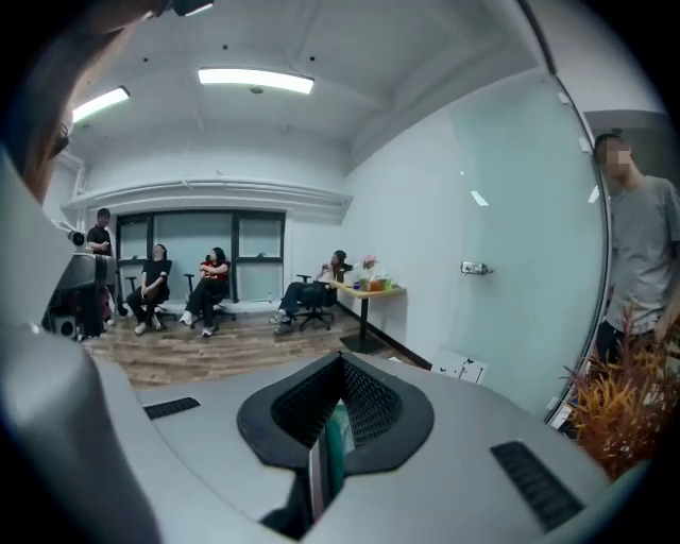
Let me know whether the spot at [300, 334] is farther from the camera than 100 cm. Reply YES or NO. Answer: YES.
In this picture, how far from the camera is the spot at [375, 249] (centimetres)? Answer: Approximately 203.5 cm.
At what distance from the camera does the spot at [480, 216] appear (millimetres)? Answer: Approximately 863 mm.
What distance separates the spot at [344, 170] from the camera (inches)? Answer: Approximately 109.0 in.
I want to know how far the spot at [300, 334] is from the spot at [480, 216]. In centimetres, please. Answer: Approximately 226.0 cm.
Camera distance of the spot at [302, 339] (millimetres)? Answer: Approximately 1917 mm.
